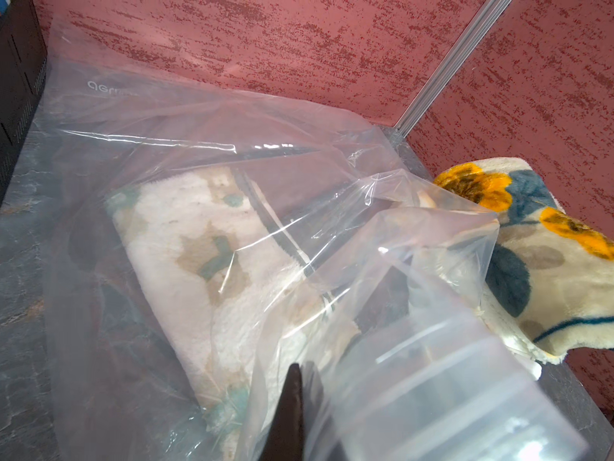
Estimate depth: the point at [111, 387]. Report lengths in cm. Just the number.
20.2
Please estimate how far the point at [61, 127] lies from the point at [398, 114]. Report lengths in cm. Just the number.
74.8
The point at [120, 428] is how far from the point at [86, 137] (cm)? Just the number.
30.1
